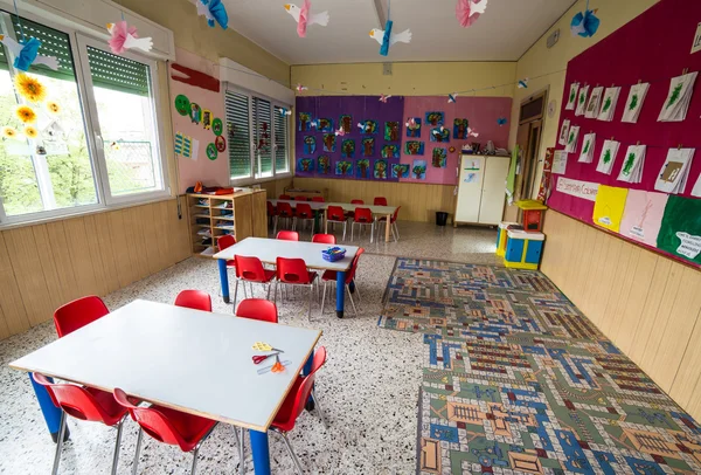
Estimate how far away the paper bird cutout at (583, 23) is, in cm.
286.4
